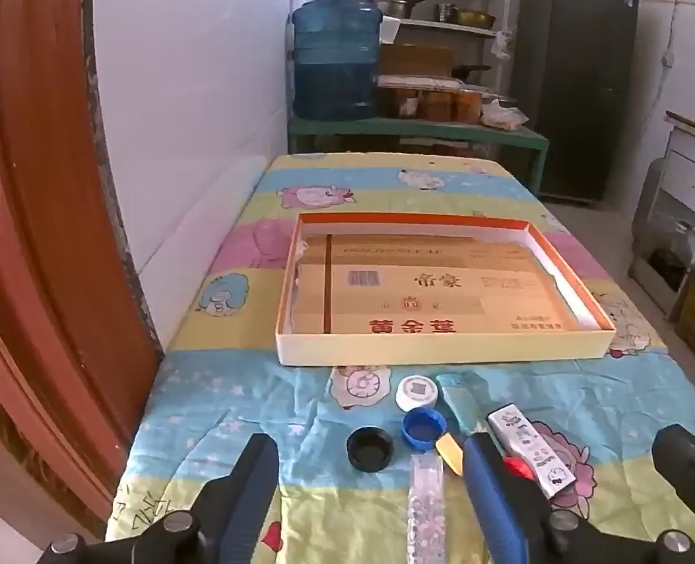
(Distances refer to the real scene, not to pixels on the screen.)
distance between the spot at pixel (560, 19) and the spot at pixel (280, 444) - 230 cm.
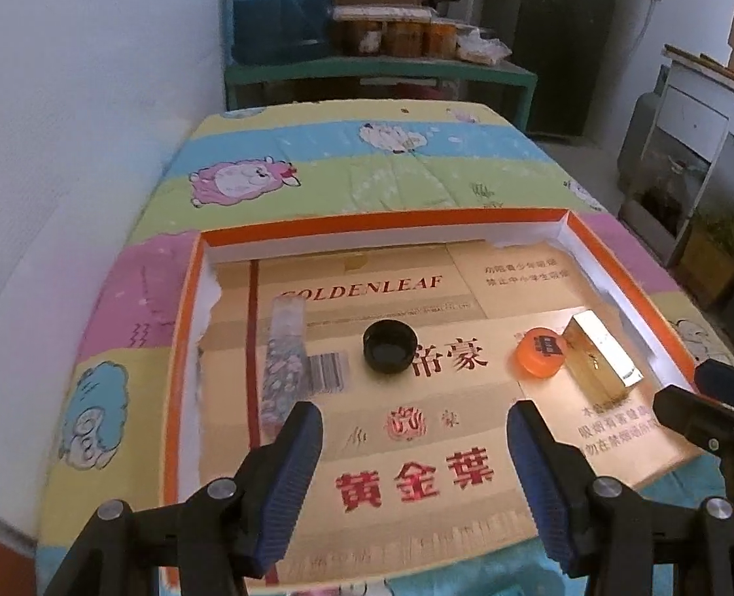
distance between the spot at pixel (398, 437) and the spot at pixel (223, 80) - 91 cm.
